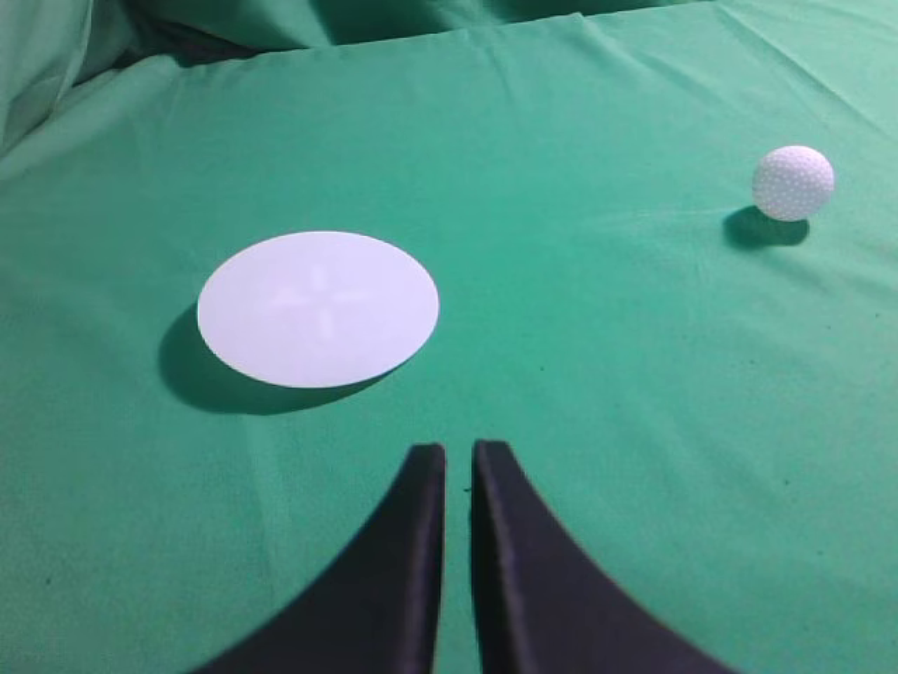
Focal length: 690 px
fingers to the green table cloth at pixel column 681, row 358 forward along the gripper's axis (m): 0.179
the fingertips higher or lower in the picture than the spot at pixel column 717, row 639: higher
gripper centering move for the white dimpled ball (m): 0.170 to the right, 0.007 up
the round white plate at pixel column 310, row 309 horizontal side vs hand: left
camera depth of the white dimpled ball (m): 0.351
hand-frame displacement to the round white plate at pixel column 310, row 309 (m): 0.072 to the left, 0.048 down, 0.219 forward
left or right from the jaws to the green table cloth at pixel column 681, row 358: right
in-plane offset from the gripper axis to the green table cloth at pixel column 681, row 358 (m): 0.100 to the right, 0.056 down
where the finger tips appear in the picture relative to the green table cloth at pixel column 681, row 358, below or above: below
